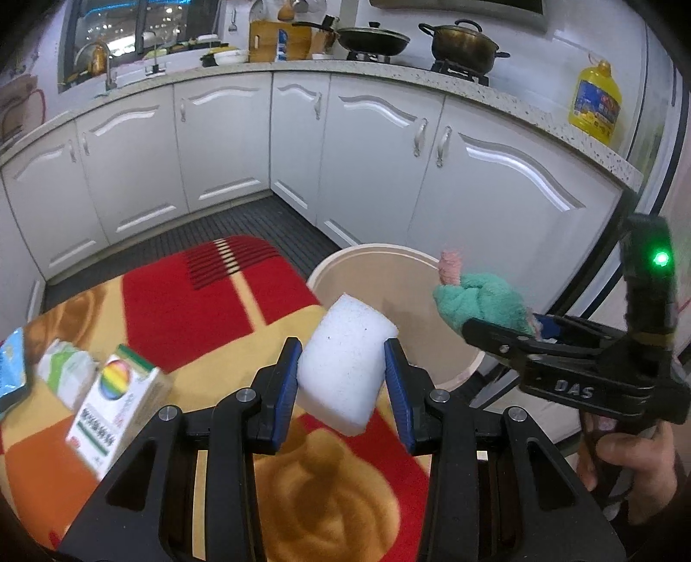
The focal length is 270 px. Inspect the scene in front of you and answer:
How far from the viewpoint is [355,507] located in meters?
0.127

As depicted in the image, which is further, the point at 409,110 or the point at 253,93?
the point at 253,93

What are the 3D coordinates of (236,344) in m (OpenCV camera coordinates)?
(-0.088, 0.051, 0.205)

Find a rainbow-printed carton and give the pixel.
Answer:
[115, 400]

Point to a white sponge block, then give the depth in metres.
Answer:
[343,363], 0.107 metres

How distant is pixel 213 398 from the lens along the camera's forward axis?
0.552 ft

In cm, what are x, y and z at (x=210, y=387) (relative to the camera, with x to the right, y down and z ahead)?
(-10.1, 8.0, 17.4)

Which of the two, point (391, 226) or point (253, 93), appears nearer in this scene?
point (391, 226)

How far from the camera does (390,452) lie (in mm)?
158

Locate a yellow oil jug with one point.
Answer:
(596, 102)

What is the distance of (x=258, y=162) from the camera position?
3.991 feet

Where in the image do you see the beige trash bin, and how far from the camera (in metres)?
(372, 255), 0.440 metres

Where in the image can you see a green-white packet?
[65, 374]

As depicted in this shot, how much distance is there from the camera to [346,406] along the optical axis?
0.098 metres

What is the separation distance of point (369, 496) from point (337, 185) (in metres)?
0.931

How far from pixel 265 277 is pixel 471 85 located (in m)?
0.545

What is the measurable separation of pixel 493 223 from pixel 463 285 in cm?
45.1

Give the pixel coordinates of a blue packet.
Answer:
(11, 372)

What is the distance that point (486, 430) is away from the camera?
2.48 inches

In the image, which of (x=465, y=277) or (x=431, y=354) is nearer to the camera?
(x=465, y=277)

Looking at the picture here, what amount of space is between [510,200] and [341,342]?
1.783 ft

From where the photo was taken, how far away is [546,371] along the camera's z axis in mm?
93

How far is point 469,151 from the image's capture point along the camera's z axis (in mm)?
495
